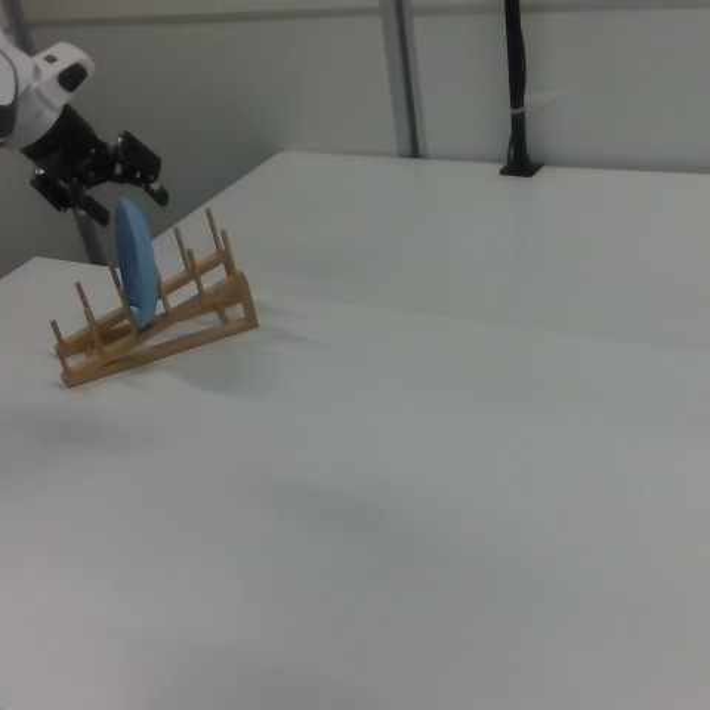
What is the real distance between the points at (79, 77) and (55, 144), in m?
0.077
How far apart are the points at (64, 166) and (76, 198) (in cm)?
8.2
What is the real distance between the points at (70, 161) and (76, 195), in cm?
8.1
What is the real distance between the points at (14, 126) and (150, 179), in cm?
21.6
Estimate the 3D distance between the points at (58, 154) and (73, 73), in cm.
9.0
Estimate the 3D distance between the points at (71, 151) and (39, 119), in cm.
5.6
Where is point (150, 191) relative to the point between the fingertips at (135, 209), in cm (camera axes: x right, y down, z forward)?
3.1, -1.4, -4.5
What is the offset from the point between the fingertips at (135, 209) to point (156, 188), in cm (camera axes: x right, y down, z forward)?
3.7, -1.8, -4.4
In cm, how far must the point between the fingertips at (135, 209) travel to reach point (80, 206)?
6.5
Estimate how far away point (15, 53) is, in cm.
93.1
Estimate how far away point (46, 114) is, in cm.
95.8
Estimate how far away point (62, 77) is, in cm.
96.1
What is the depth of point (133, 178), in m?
1.061
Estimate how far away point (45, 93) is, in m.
0.950
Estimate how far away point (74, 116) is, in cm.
100.2
